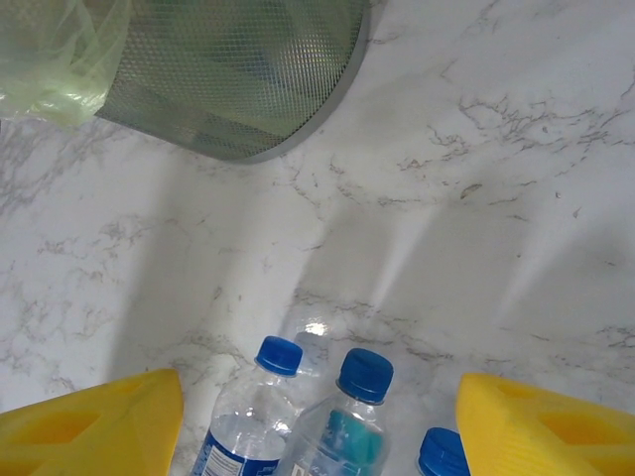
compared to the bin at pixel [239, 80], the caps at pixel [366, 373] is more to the right in this shot.
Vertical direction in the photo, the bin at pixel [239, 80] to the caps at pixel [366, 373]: down.
